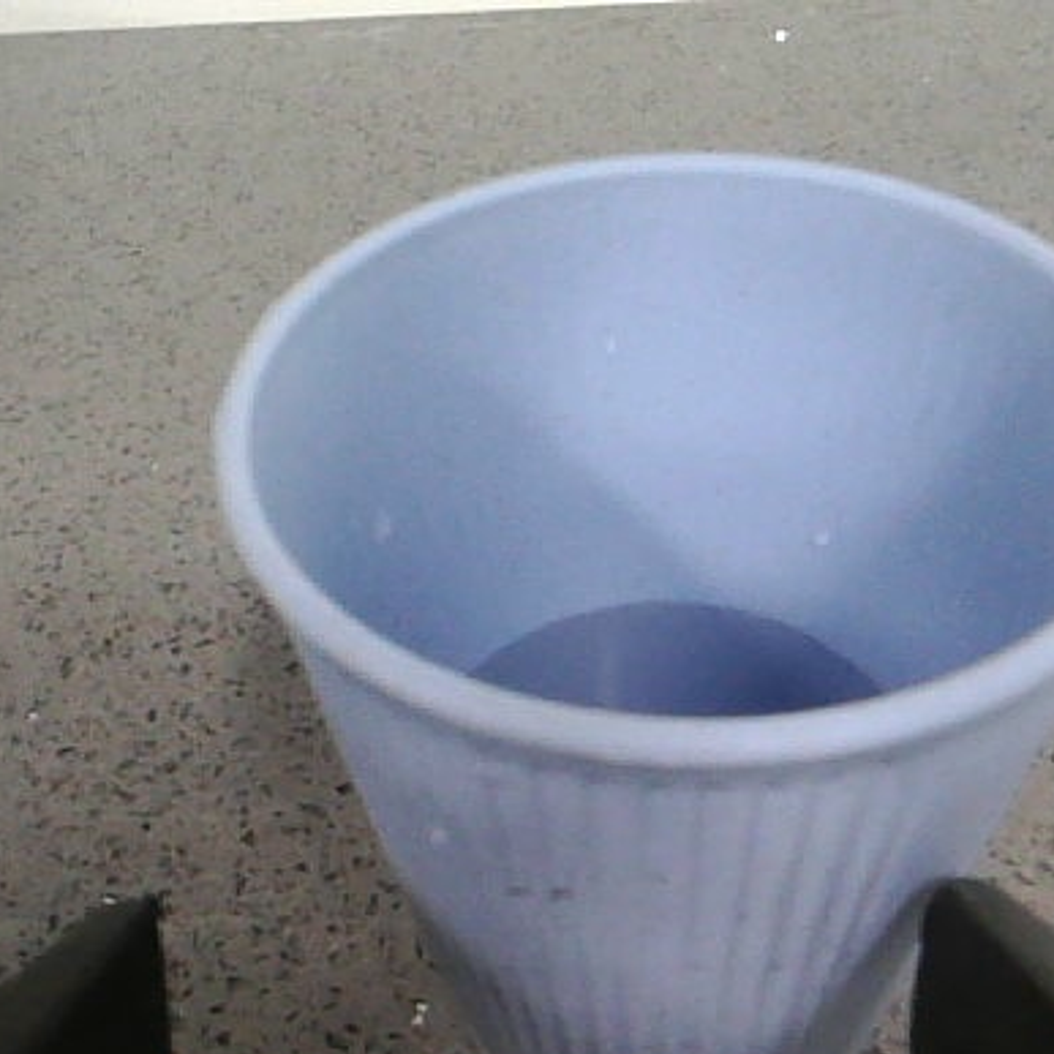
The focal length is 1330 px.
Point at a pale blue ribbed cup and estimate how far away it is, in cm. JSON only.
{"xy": [706, 546], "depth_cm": 17.4}
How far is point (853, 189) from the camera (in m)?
0.138
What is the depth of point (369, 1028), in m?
0.188
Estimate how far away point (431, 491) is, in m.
0.157
